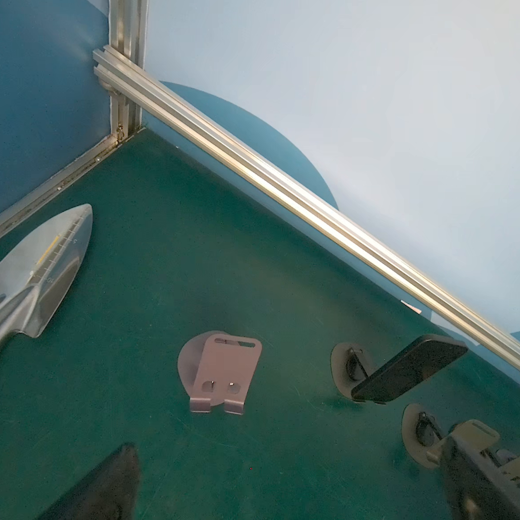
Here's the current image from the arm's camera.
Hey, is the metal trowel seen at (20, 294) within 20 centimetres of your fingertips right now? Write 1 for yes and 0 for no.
0
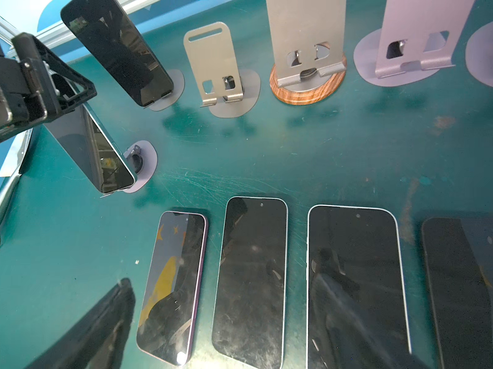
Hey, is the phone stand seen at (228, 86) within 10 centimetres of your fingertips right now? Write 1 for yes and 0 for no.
0
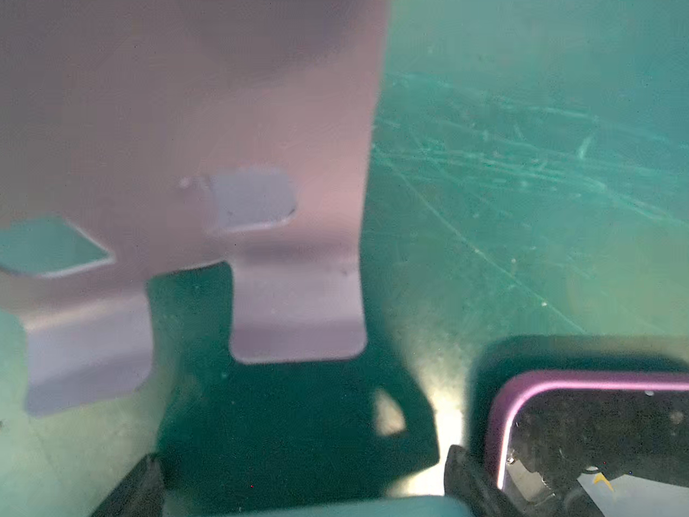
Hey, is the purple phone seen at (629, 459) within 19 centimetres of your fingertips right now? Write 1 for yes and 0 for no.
1
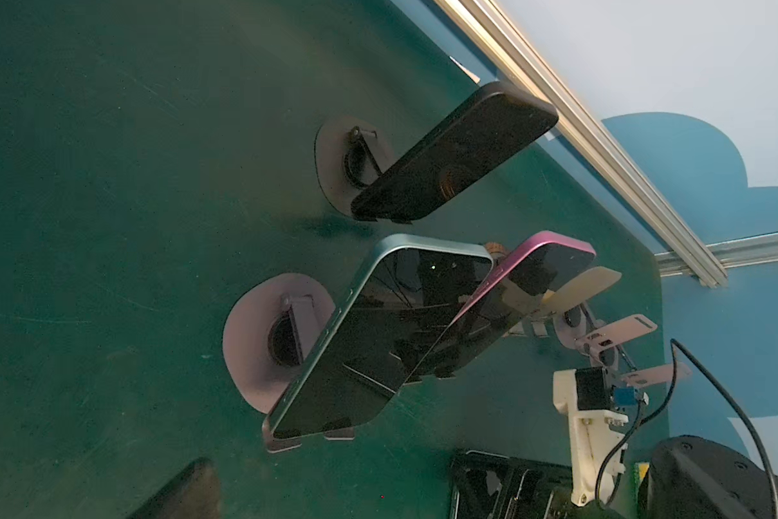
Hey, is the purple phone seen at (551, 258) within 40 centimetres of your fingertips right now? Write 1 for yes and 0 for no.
1
